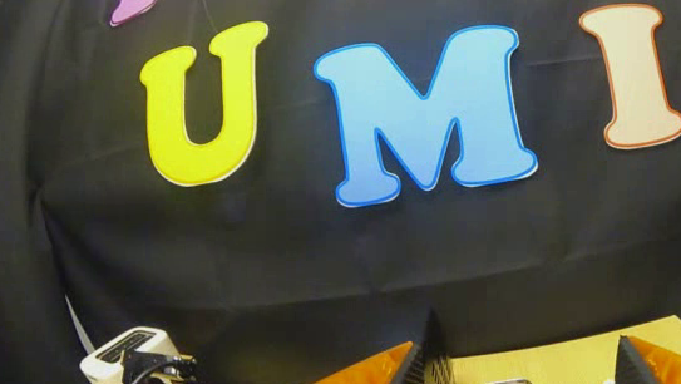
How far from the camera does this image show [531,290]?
0.61 metres

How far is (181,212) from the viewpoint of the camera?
78.9cm

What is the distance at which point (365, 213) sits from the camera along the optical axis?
2.243 feet

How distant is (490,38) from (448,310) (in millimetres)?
541

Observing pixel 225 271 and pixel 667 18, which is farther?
pixel 225 271

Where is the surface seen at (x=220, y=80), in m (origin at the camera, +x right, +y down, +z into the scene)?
(-0.251, -0.229, 0.737)

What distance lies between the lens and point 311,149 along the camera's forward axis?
27.47 inches

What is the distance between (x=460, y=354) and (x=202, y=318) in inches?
21.47

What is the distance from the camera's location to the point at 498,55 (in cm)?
59.3

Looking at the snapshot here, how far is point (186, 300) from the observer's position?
81.6 centimetres

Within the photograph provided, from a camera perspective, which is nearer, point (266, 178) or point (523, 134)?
point (523, 134)

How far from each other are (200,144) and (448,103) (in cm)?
47.9

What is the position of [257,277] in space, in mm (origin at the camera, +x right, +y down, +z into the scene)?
(-170, 181, 758)

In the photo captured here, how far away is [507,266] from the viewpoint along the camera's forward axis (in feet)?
2.05

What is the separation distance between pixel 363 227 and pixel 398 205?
76 mm

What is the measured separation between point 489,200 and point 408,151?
0.16m

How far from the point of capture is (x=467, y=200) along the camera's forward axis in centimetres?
63.2

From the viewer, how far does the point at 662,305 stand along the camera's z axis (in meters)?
0.54

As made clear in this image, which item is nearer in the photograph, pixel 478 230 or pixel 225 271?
pixel 478 230

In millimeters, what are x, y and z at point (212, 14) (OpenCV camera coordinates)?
(-302, -388, 733)

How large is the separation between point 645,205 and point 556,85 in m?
0.29
